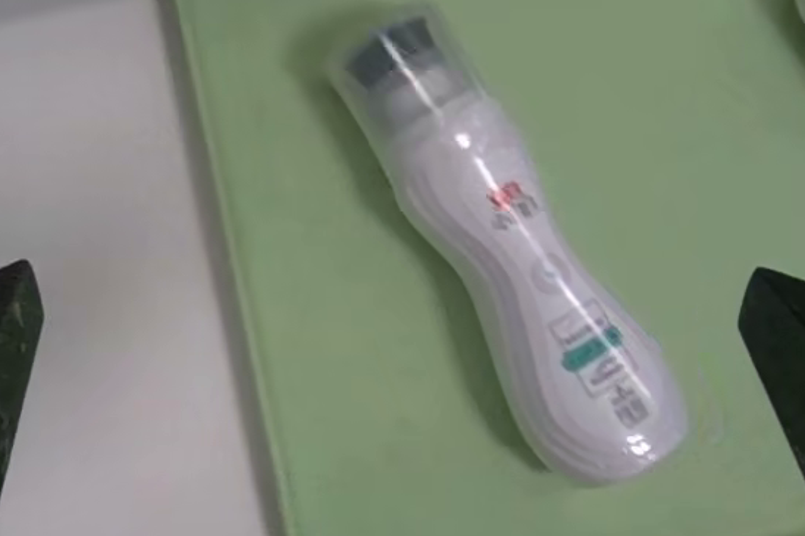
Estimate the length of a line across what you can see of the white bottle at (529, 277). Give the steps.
Actual size ≈ 14.9 cm
Edges: (391, 21), (636, 475)
Apparent size = √((636 - 391)² + (475 - 21)²) = 516 px
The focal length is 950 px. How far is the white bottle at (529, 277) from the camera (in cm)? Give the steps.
Distance = focal length · actual size / apparent size = 950 · 14.9 / 516 = 27.4 cm
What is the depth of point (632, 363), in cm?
27.2
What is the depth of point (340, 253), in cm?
30.6
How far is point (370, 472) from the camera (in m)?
0.30
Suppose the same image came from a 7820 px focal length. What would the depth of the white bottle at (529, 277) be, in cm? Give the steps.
Distance = focal length · actual size / apparent size = 7820 · 14.9 / 516 = 225.8 cm
